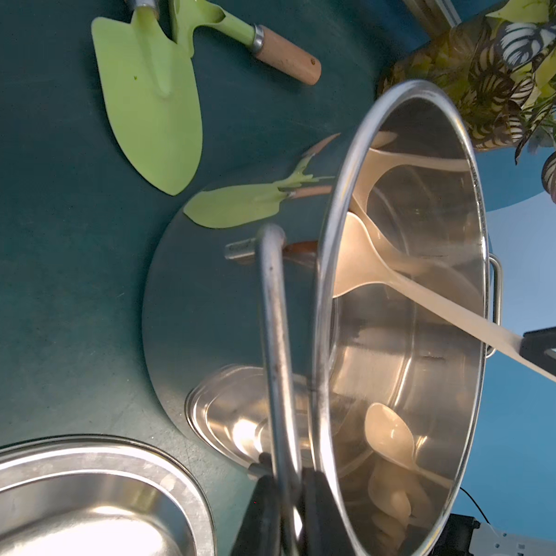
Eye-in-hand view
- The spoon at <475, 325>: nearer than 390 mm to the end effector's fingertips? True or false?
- true
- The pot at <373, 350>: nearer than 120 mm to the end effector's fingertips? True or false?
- false
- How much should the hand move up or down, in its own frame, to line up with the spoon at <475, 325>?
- down 60 mm
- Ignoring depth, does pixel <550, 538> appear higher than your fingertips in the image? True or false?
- false
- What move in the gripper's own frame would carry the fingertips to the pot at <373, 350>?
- right 81 mm / down 116 mm / forward 204 mm
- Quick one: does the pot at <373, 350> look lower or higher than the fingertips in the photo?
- higher
